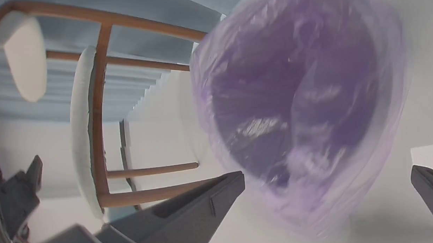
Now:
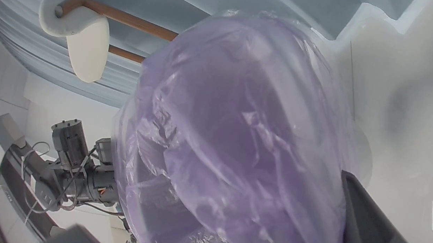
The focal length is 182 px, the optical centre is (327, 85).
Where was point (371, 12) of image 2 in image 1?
out of view
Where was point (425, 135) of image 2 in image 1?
[406, 78]
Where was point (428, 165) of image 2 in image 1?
[415, 111]
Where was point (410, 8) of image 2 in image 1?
out of view
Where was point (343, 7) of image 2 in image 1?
out of view
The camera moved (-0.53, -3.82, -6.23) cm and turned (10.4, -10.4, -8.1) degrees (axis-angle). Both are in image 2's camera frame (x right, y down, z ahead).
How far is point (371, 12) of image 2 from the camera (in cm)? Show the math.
Match in image 1: out of view, so can't triangulate
Depth ≈ 54.2 cm
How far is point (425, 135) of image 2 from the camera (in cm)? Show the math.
Match in image 1: (406, 78)
Lens distortion: too large to triangulate
Depth ≈ 36.0 cm
